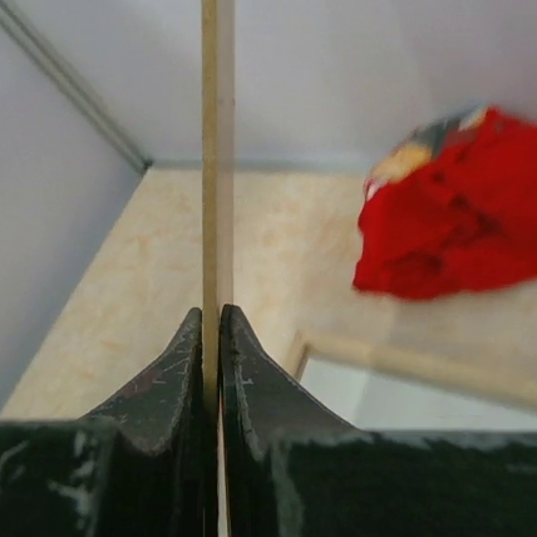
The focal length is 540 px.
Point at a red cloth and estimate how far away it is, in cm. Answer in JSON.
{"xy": [473, 226], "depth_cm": 55.6}
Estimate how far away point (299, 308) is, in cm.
66.3
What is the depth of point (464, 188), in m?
0.55
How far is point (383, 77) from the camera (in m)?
0.63
